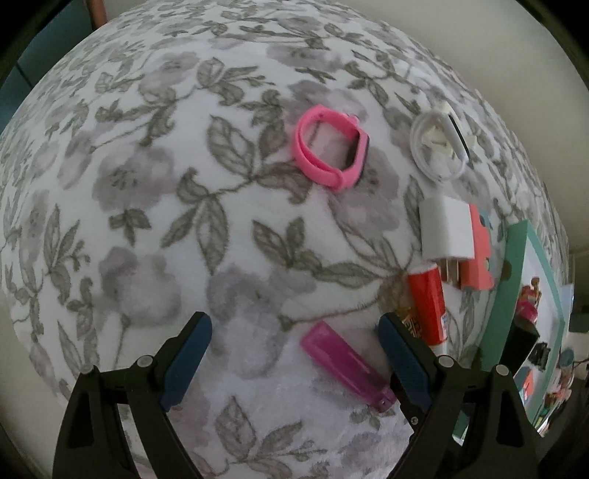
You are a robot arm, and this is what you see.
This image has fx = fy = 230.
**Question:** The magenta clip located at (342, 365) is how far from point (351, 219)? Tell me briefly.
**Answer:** A string stretched from point (351, 219) to the magenta clip located at (342, 365) would measure 9.0 centimetres.

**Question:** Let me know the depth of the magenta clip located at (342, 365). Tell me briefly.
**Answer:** Looking through the camera, the magenta clip located at (342, 365) is about 11.6 centimetres away.

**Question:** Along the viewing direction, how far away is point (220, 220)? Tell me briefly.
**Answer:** The z-distance from the camera to point (220, 220) is 12.8 centimetres.

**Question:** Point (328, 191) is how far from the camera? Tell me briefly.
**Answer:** Along the camera's viewing axis, point (328, 191) is 14.1 centimetres out.

